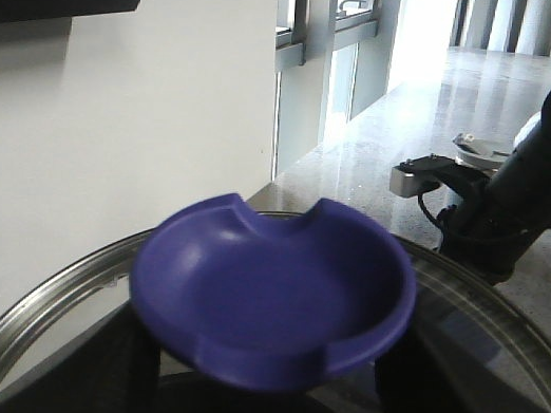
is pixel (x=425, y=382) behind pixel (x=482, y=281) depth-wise No.
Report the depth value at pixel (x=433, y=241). 0.717 m.
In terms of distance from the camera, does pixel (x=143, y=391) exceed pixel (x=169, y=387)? No.
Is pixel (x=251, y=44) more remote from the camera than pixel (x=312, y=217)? Yes.
